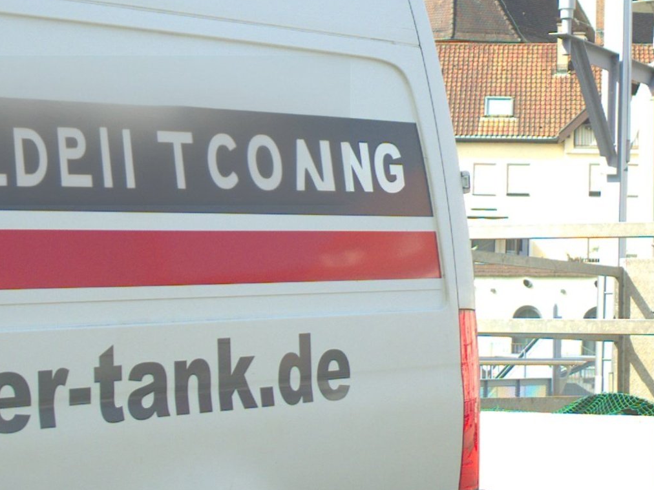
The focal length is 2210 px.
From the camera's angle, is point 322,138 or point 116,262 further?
point 322,138

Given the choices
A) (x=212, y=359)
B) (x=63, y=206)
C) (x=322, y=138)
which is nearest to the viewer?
(x=63, y=206)

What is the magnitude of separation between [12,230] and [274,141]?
1.07 m

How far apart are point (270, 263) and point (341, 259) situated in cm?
31

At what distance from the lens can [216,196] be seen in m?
5.92

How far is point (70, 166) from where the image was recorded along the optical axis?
5.47 meters

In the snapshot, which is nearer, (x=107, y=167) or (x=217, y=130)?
(x=107, y=167)

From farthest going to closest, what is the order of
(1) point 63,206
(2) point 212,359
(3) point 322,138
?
(3) point 322,138 > (2) point 212,359 > (1) point 63,206

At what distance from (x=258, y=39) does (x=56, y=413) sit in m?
1.44

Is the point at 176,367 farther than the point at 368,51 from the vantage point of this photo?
No

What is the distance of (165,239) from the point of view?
18.9 ft

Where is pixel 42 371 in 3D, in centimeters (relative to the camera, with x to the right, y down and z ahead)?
(-69, 30, 532)

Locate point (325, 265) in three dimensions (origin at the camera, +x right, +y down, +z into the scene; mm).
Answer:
(-5, 57, 6281)

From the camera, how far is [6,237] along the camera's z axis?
527cm

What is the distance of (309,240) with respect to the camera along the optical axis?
625cm

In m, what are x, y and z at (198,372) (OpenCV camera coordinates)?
(-0.34, 0.33, 5.80)

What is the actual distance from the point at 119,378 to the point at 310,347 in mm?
822

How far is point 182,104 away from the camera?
584cm

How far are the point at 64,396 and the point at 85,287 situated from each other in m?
0.28

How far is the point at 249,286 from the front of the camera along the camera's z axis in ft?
19.5

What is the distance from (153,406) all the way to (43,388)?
40cm

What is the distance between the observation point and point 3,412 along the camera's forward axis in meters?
5.15

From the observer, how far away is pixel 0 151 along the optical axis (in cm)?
527
